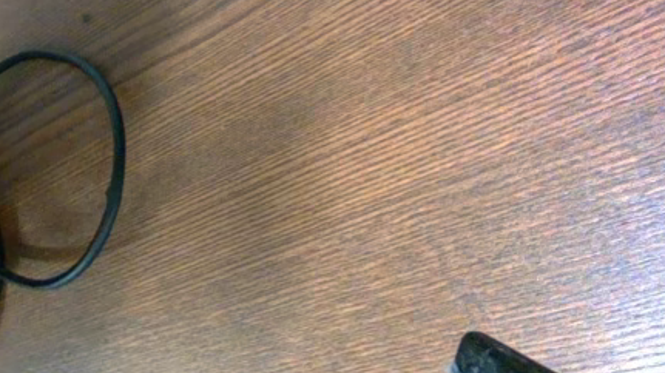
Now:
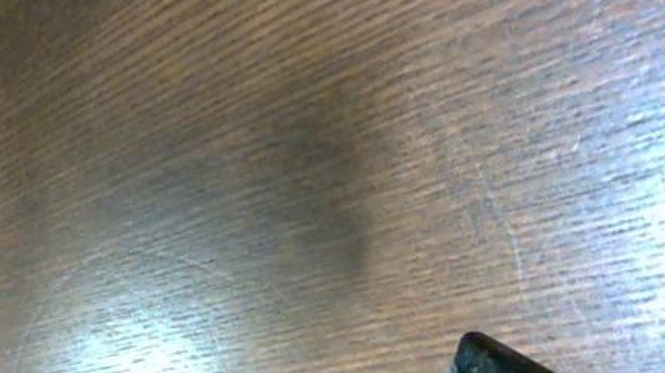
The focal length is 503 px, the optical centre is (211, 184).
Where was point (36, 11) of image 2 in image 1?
[197, 159]
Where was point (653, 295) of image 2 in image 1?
[584, 365]
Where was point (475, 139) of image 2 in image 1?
[463, 254]
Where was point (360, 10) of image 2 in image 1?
[393, 174]
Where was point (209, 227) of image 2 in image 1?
[290, 304]
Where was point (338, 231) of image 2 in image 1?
[378, 311]
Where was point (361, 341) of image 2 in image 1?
out of view
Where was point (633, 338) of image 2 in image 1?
out of view
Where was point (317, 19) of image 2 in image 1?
[368, 178]
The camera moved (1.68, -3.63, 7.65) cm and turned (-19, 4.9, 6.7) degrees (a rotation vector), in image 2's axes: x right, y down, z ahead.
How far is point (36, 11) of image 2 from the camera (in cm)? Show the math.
Same point in image 1: (197, 159)
Lens distortion: small
Corrected for the turn = (197, 159) rotated by (19, -4.9, -6.7) degrees = (137, -13)
Parallax in x = 137 − 36 = 101 px
Pixels from centre = 137 − 211 = -74 px
Depth = (focal length × move right − pixels from centre × move ahead) ÷ parallax = (503 × 1.68 − (-74) × 7.65) ÷ 101 = (845.04 − (-566.1)) ÷ 101 = 1411.14 ÷ 101 = 14.0 cm
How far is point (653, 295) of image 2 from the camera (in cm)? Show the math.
Same point in image 1: (584, 365)
Lens distortion: small
Corrected for the turn = (584, 365) rotated by (19, -4.9, -6.7) degrees = (514, 149)
Parallax in y = 149 − 295 = -146 px
Pixels from centre = 149 − 184 = -35 px
Depth = (focal length × move down − pixels from centre × move ahead) ÷ parallax = (503 × (-3.63) − (-35) × 7.65) ÷ (-146) = (-1825.89 − (-267.75)) ÷ (-146) = -1558.14 ÷ (-146) = 10.7 cm
